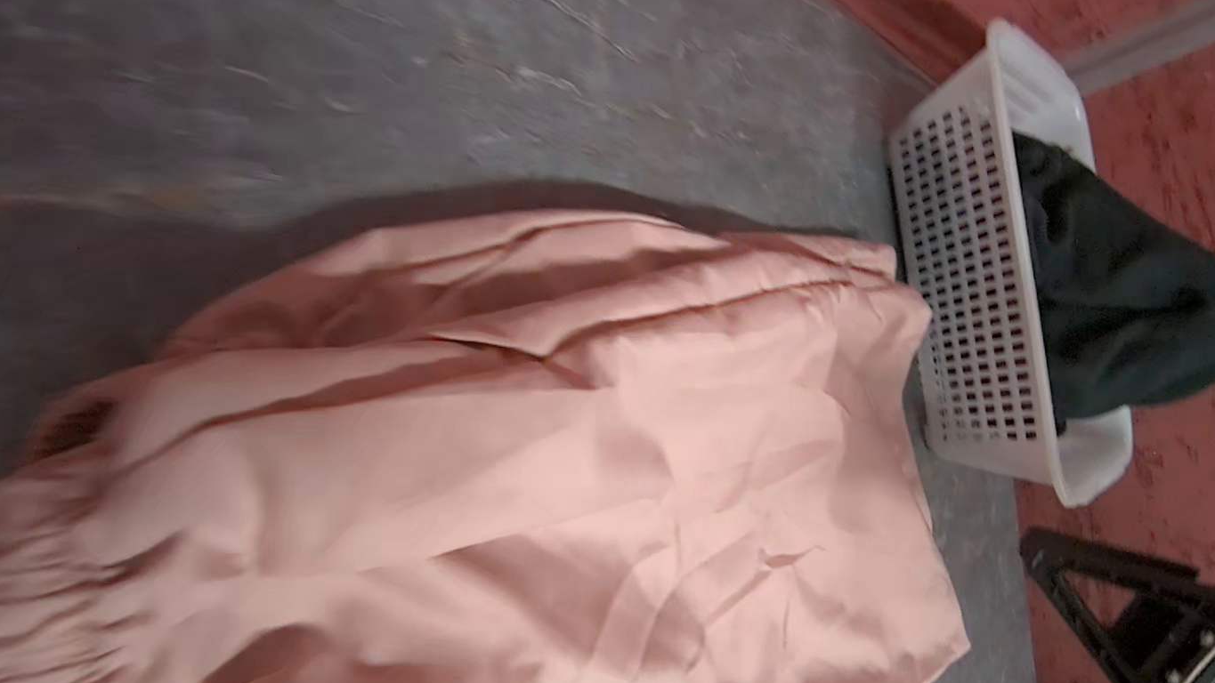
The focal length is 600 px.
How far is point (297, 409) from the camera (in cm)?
16.4
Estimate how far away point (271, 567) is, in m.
0.155
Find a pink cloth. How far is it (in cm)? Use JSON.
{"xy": [505, 489], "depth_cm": 19.2}
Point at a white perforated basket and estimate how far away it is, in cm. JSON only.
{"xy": [950, 148], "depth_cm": 47.8}
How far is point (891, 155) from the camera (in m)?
0.530
